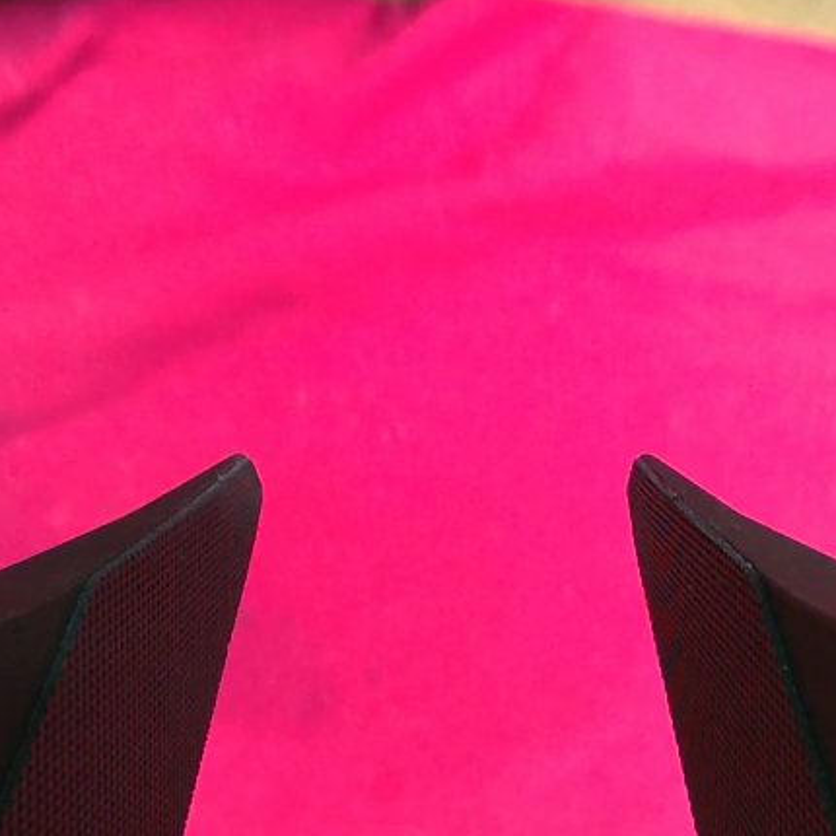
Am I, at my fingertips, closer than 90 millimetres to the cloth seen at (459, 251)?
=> No.
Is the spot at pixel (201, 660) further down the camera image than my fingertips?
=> Yes.
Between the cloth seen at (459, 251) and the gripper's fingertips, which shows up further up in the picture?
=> The cloth seen at (459, 251).
